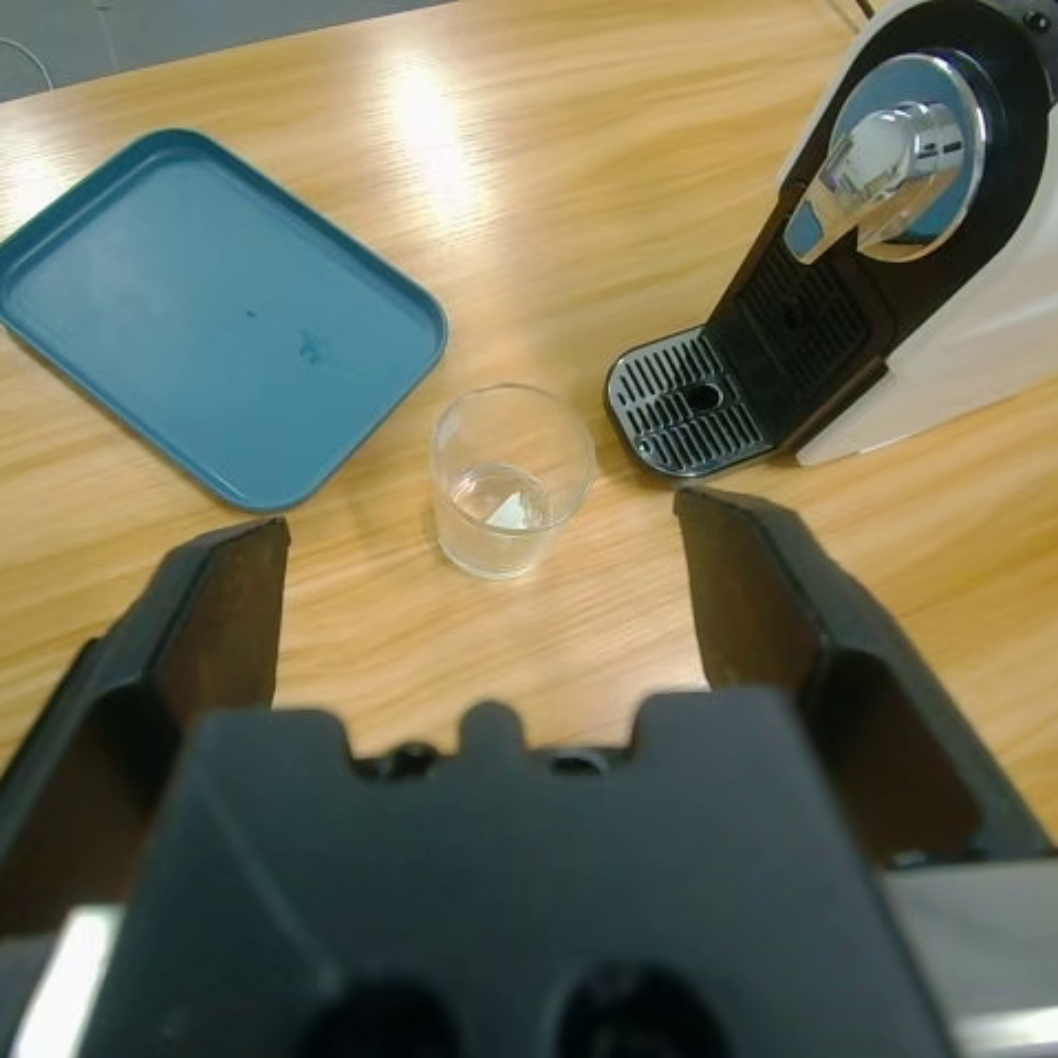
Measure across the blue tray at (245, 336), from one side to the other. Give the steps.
Actual size ≈ 17.3 cm
Edges: (124, 422), (296, 201)
Apparent size = sqrt((296 - 124)^2 + (422 - 201)^2) = 280 px
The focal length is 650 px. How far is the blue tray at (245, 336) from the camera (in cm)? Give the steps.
Depth = focal length * actual size / apparent size = 650 * 17.3 / 280 = 40.2 cm
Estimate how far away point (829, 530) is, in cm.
37.1
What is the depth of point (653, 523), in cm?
36.6
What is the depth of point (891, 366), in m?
0.280
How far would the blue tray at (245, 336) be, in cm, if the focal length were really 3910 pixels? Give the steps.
Depth = focal length * actual size / apparent size = 3910 * 17.3 / 280 = 241.6 cm
